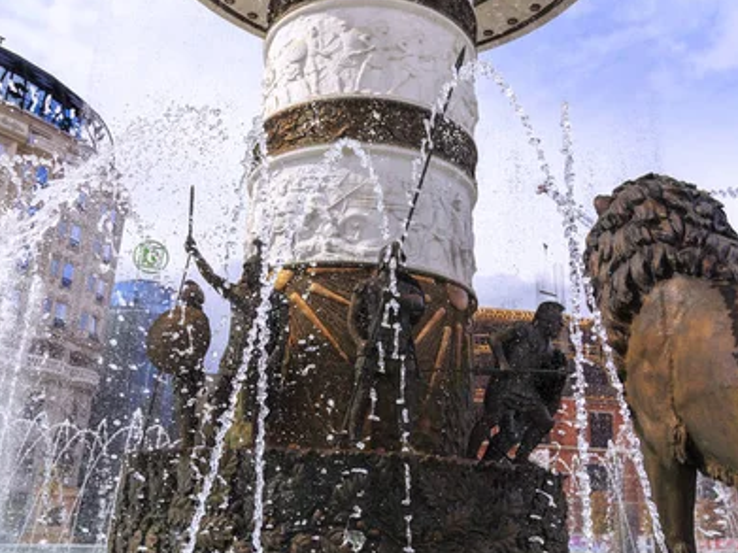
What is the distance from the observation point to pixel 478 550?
5.89 metres

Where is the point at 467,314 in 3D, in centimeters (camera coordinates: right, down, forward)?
(108, 41, 845)

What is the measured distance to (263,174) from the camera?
876 centimetres

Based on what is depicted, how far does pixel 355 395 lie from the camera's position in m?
6.62

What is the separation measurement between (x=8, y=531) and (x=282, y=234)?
23397mm

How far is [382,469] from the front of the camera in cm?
585

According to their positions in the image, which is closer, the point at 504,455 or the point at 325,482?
the point at 325,482

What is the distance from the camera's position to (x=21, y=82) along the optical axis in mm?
47450

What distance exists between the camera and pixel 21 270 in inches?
1620

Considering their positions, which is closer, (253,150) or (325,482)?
(325,482)

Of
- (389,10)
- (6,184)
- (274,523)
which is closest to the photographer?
(274,523)

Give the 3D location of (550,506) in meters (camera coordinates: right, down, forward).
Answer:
(1.52, 1.93, 6.48)

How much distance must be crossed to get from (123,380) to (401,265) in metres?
48.6

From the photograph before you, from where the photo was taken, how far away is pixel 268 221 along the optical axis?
27.9 feet

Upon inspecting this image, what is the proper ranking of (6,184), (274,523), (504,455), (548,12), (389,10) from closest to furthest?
(274,523) < (504,455) < (389,10) < (548,12) < (6,184)

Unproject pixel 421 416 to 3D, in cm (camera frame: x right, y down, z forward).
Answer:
(50, 132, 730)

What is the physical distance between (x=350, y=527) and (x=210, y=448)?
53.5 inches

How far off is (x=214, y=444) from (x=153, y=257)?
38119mm

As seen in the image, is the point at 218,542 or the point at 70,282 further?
the point at 70,282

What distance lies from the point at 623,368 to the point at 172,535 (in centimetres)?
408

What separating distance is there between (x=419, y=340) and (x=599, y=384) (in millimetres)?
27646

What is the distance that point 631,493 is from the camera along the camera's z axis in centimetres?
3181

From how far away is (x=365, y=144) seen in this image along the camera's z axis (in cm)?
822
